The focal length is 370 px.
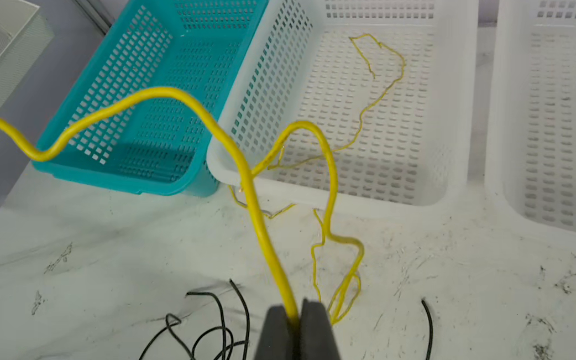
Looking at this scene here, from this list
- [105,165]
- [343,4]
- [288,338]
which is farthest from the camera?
[105,165]

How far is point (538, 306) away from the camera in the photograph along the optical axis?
14.45 inches

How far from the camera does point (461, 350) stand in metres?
0.372

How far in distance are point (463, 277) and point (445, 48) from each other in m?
0.268

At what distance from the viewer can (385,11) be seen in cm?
52.5

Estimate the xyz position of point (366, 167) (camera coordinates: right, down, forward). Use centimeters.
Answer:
(9.6, -1.7, 46.0)

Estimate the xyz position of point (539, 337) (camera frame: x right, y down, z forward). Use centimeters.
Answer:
(22.5, 12.8, 35.9)

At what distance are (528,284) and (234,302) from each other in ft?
0.993

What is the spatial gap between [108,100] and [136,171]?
114 millimetres

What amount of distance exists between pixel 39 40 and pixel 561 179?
69.4 centimetres

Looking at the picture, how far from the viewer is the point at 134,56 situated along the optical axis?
0.599 metres

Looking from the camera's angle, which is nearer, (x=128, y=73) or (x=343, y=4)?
(x=343, y=4)

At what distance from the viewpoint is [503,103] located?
338 mm

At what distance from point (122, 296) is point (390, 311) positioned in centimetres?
32.3

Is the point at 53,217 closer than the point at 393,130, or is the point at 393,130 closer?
the point at 393,130

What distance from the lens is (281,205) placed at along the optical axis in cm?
48.1

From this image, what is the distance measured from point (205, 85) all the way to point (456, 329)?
461mm

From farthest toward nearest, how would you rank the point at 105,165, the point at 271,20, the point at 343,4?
the point at 105,165 → the point at 343,4 → the point at 271,20

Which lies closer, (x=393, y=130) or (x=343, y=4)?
(x=393, y=130)

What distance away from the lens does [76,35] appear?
730mm

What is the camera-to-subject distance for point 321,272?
43.5 centimetres

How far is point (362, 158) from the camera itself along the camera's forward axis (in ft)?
1.532

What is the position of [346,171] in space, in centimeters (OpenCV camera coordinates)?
(7.2, -1.3, 46.6)
